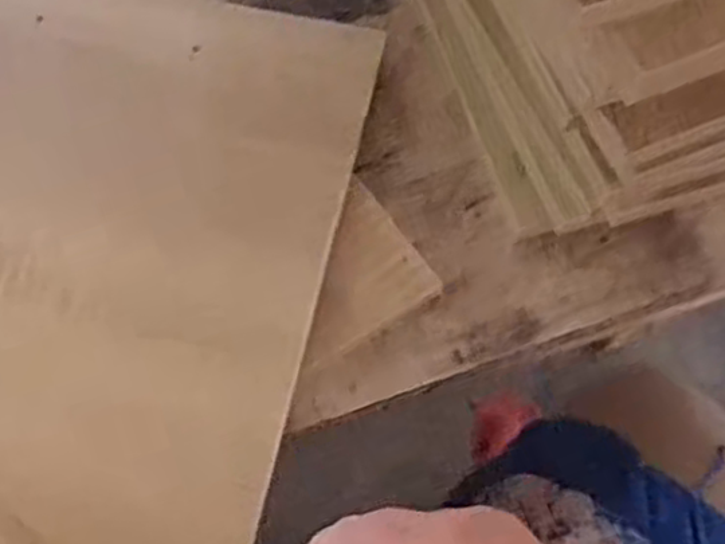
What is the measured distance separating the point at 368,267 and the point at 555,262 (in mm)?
100

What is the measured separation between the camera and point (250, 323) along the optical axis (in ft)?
1.46

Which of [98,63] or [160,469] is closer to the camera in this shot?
[160,469]

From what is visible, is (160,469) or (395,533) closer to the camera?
(395,533)

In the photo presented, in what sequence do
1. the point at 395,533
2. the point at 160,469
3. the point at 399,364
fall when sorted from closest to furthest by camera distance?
the point at 395,533 < the point at 160,469 < the point at 399,364

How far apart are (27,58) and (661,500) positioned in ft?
1.41

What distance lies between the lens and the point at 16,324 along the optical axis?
43.6 cm

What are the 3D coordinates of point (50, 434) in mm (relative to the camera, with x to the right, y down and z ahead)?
(-154, 80, 414)

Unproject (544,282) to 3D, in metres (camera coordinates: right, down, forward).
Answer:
(0.093, 0.006, 0.482)

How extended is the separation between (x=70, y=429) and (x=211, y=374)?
0.07 meters

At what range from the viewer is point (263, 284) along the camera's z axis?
452 millimetres

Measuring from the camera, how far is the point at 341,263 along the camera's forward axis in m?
0.47

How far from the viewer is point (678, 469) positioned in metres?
0.51

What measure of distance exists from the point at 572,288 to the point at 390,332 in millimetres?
98

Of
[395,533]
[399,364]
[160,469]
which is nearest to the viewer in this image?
[395,533]

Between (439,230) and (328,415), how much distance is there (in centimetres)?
12.1

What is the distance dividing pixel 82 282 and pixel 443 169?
0.689ft

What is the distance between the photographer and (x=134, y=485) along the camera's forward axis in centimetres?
40.7

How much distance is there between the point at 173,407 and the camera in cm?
42.3

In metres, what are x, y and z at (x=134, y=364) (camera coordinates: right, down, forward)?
(-0.116, 0.047, 0.432)

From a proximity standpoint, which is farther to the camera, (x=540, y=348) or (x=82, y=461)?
(x=540, y=348)

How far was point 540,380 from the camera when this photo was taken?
0.59m

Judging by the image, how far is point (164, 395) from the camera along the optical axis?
1.396 feet
